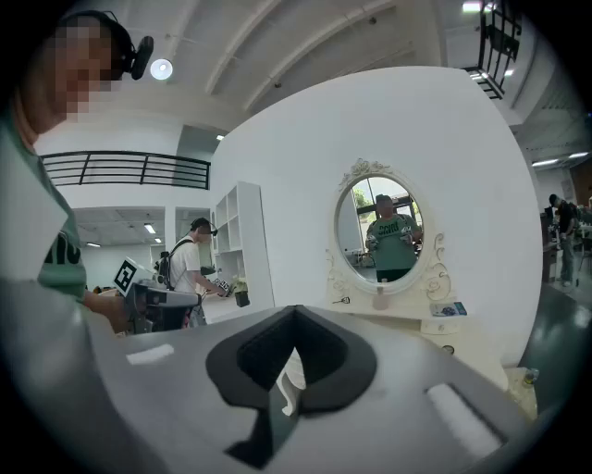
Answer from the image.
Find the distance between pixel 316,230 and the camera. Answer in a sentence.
That's 949 millimetres.
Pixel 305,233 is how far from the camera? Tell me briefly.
Approximately 1020 millimetres.
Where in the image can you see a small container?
379,299
